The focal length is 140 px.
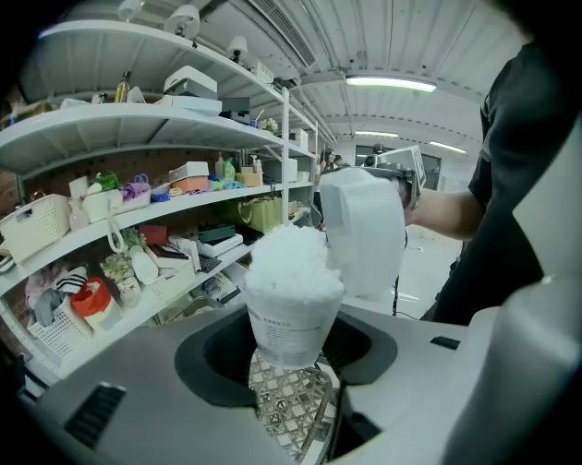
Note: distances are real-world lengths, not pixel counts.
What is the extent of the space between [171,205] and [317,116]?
10.722ft

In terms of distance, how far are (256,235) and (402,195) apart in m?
1.061

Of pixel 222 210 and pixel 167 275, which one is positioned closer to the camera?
pixel 167 275

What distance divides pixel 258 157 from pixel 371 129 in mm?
3843

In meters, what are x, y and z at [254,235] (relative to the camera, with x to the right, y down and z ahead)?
(-0.299, 0.026, 1.119)

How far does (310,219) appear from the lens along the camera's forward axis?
7.876ft

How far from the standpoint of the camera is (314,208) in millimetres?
1655

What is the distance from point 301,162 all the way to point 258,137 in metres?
1.306

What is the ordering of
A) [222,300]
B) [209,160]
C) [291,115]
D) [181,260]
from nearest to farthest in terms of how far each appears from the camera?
[181,260] → [222,300] → [209,160] → [291,115]

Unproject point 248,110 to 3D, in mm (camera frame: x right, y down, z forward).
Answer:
(-250, -744, 666)

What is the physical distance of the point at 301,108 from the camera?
2108 mm

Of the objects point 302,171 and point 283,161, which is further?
point 302,171

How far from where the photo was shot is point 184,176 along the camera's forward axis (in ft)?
1.992

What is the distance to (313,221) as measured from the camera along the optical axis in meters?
1.713

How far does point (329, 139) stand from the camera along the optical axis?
412.1 cm

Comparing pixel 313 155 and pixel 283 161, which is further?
pixel 313 155

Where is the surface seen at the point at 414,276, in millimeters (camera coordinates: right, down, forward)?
(1636, 577, 1464)

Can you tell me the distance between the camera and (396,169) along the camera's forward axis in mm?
162

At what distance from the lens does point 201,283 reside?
0.958m

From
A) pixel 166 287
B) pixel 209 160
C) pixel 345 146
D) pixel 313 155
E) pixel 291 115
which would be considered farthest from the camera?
pixel 345 146

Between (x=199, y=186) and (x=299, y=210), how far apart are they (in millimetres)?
1364

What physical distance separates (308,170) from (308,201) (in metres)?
0.507

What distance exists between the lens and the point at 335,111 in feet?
8.988
